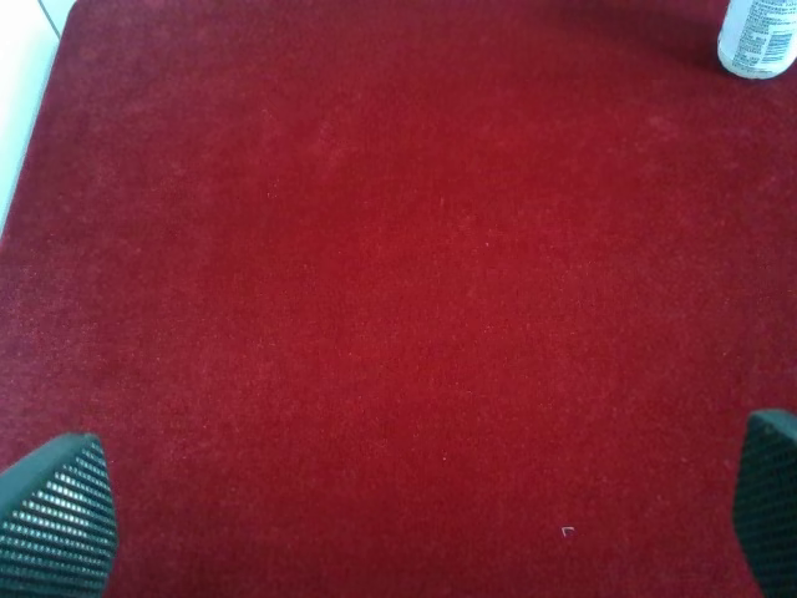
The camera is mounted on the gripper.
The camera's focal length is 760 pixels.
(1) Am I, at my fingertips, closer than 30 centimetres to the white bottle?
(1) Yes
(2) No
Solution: (2) No
